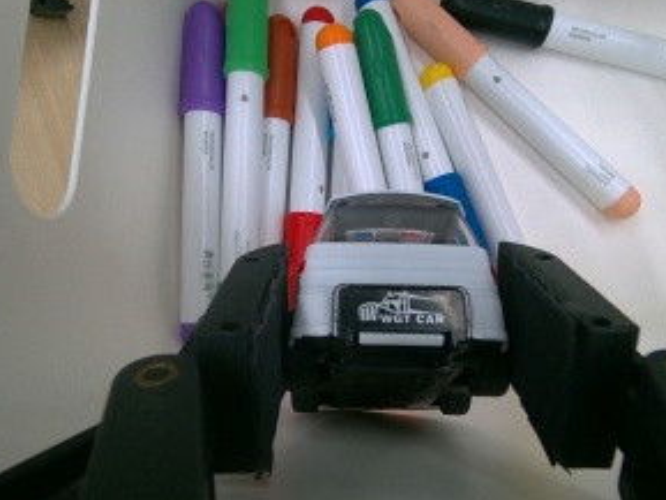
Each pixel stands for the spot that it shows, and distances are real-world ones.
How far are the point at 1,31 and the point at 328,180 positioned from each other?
0.406 feet

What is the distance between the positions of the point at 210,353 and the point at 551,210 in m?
0.188

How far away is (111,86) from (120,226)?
4.1cm

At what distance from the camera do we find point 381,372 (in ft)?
0.293

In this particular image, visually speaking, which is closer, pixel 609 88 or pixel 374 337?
pixel 374 337

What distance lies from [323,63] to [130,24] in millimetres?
75

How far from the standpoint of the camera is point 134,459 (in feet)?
0.177

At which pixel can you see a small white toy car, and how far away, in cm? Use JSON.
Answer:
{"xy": [397, 298], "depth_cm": 9.2}

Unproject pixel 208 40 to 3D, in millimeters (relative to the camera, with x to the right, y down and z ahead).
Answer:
(-47, -80, 191)

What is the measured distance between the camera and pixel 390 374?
9.0cm

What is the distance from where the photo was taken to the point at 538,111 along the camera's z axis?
21.3 centimetres

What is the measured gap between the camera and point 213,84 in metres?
0.189

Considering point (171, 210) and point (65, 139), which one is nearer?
point (171, 210)

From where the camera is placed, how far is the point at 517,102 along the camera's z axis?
8.42 inches

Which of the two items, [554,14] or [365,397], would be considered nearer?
[365,397]

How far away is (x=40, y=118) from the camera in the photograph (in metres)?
0.223

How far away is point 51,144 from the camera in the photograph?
22.2 centimetres

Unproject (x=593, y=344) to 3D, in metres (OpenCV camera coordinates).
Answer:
(0.036, 0.013, 0.068)
